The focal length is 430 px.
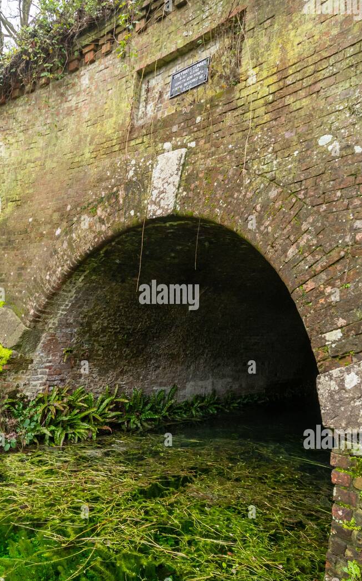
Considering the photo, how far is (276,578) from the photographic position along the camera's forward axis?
126 inches

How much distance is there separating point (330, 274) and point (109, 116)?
396cm

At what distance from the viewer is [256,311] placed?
346 inches

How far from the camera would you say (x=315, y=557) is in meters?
3.57

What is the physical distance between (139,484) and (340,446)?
2880mm

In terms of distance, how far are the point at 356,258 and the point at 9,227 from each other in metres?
5.45

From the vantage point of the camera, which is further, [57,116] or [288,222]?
[57,116]

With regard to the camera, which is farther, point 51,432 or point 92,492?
point 51,432

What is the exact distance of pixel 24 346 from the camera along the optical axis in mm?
6276

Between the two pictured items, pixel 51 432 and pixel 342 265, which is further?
pixel 51 432

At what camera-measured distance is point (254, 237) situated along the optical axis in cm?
385

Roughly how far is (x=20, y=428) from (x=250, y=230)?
4.45 metres

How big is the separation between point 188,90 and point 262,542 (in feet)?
15.4

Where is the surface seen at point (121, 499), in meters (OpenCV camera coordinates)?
(-0.65, 2.29, 4.55)

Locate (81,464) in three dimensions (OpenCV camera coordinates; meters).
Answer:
(-1.32, 2.29, 5.49)

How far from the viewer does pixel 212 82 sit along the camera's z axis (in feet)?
15.5

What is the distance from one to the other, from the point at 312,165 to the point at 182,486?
3.85 meters

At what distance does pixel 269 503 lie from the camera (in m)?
4.73

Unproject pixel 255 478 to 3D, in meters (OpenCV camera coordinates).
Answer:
(0.99, 2.48, 5.55)

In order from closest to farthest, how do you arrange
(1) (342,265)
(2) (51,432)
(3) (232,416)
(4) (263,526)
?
1. (1) (342,265)
2. (4) (263,526)
3. (2) (51,432)
4. (3) (232,416)

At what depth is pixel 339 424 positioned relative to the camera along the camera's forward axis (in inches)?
116

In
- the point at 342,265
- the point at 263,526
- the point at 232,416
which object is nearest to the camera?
the point at 342,265

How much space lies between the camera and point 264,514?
14.5 ft
